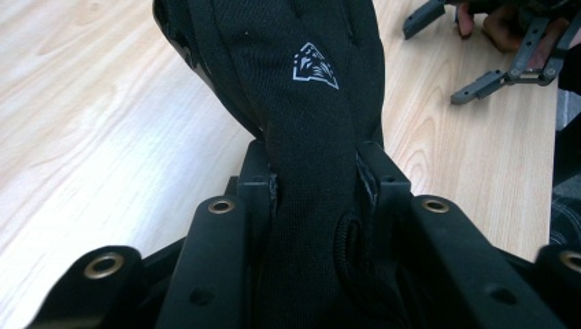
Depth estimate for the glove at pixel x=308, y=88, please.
I'd say 9.0 cm.
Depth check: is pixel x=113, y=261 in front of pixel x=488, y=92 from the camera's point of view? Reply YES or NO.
YES
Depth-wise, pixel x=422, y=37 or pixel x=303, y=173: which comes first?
That would be pixel x=303, y=173.
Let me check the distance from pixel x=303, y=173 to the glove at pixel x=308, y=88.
About 2.6 cm, straight-line.
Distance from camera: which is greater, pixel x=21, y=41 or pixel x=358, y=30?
The farther one is pixel x=21, y=41.
